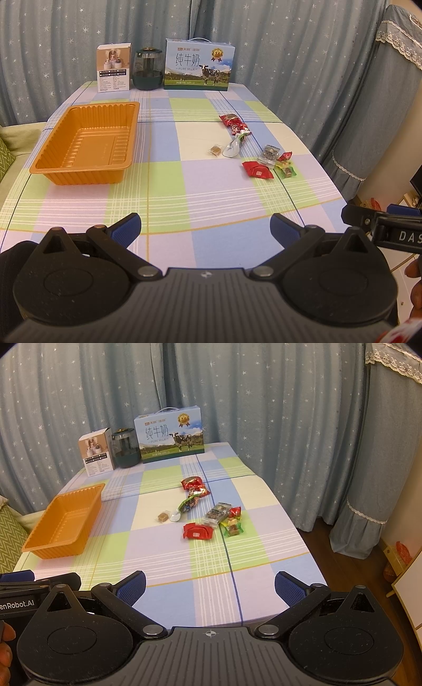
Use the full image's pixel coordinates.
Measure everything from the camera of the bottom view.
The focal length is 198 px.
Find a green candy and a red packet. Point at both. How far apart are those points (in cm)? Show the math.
Green candy: at (233, 530), depth ≈ 42.1 cm
Red packet: at (198, 531), depth ≈ 42.1 cm
Gap across the image ≈ 7.5 cm
Depth gap = 42.1 − 42.1 = 0.0 cm
Total distance = √(gap across the image² + depth gap²) = √(7.5² + 0.0²) = 7.5 cm
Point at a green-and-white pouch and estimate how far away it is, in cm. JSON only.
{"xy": [186, 507], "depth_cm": 49.0}
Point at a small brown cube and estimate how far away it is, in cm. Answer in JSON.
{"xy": [163, 517], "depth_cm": 48.1}
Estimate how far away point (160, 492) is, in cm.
59.5
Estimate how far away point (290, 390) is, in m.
0.853
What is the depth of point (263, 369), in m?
0.739
